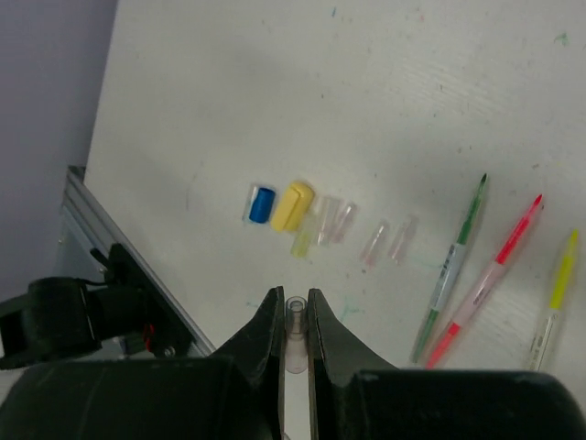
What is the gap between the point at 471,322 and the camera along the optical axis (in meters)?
0.234

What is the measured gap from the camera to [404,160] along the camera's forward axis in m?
0.254

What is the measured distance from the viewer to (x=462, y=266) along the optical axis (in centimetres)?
23.4

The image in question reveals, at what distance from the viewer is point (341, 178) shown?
0.286 metres

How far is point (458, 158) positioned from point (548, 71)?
0.214 ft

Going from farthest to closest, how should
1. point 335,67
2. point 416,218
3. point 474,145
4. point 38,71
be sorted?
point 38,71 > point 335,67 > point 416,218 > point 474,145

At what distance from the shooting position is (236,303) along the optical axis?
1.232 ft

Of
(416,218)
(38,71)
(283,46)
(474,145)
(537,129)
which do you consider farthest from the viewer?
(38,71)

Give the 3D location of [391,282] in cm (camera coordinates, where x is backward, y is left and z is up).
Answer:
(-26.7, -6.8, -4.2)

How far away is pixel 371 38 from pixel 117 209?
0.430m

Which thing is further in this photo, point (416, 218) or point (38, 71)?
point (38, 71)

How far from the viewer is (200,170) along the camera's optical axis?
1.299 feet

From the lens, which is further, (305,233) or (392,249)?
(305,233)

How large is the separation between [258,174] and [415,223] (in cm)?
15.7

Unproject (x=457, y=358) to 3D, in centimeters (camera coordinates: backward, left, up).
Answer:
(-24.1, -10.6, -9.0)

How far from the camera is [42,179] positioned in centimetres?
58.6

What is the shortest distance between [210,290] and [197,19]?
0.960ft

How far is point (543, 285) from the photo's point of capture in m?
0.208

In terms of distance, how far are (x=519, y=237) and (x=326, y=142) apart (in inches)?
6.09

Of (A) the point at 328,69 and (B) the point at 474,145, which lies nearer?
(B) the point at 474,145

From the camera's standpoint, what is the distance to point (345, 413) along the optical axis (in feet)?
0.136

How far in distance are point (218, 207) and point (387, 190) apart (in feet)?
0.631

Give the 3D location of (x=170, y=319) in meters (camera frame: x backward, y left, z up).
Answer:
(-0.432, 0.156, -0.113)
